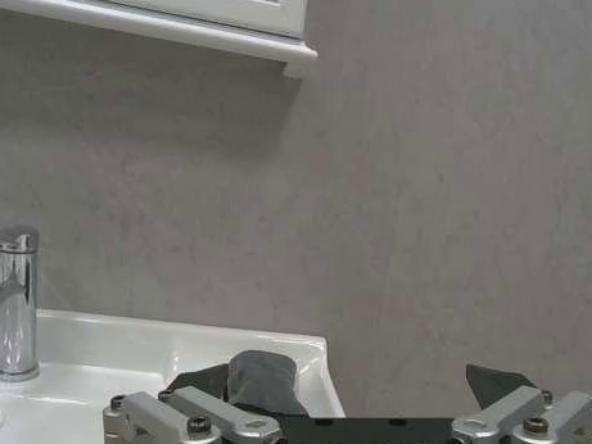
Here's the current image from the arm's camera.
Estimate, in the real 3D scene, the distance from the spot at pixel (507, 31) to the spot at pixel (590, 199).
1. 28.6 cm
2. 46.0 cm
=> 1
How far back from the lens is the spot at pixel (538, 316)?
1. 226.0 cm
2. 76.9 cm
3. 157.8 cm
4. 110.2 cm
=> 2
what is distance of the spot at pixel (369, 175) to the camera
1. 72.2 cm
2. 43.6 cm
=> 1
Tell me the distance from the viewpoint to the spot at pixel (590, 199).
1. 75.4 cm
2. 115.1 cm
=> 1
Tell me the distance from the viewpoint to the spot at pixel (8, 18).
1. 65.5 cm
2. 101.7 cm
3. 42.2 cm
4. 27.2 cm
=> 1
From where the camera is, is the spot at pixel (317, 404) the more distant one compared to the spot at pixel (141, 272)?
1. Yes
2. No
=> 2
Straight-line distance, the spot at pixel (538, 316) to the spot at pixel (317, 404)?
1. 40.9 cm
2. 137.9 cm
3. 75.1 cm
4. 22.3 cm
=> 1
